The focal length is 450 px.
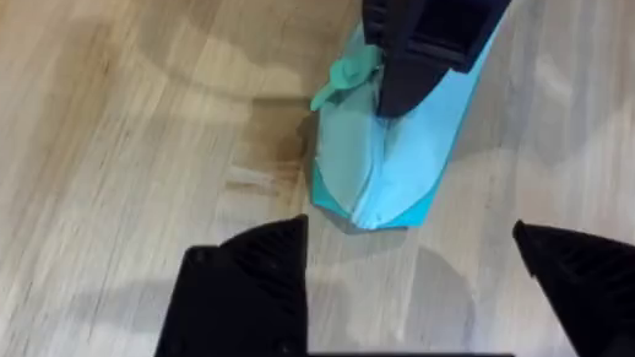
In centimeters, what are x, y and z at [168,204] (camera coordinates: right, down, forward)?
(-9.7, 1.7, 28.8)

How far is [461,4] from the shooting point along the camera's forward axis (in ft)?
0.538

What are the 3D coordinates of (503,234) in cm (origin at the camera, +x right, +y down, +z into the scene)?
(13.4, 4.1, 32.3)

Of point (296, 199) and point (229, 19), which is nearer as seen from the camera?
point (296, 199)

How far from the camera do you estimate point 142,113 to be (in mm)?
302

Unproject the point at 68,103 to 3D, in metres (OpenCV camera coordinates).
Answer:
(-0.165, -0.049, 0.295)

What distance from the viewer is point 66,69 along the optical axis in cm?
30.2

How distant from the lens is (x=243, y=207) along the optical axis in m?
0.296

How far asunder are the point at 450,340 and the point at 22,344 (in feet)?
0.863

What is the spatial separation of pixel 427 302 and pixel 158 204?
0.621ft

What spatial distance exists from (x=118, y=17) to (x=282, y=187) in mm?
167

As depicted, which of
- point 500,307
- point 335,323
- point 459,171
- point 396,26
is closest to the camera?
point 396,26

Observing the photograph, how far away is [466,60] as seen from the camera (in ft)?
0.580

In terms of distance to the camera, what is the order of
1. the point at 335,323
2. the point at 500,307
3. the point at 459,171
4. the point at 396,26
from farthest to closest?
the point at 459,171
the point at 500,307
the point at 335,323
the point at 396,26

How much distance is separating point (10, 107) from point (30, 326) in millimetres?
140

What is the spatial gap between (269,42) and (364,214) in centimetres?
17.2

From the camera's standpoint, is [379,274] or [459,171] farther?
[459,171]

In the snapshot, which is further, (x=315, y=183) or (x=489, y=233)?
(x=489, y=233)

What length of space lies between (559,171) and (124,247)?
318 millimetres

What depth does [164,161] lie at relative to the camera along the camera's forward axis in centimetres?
29.5

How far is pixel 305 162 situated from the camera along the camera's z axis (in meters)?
0.312

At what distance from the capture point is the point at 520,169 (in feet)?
1.116

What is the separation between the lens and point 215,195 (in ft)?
0.966
